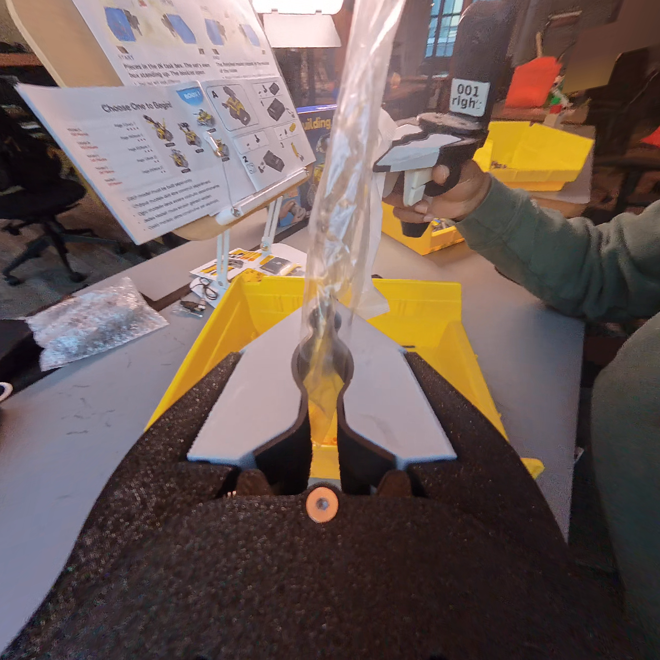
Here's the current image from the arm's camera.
Which has the larger distance to the camera, the surface at (510, 175) or the surface at (162, 216)?
=> the surface at (510, 175)
For the surface at (221, 41) and the surface at (655, 71), which is farther from the camera?
=> the surface at (655, 71)
The surface at (240, 281): less than 80 cm from camera? Answer yes or no.
=> yes
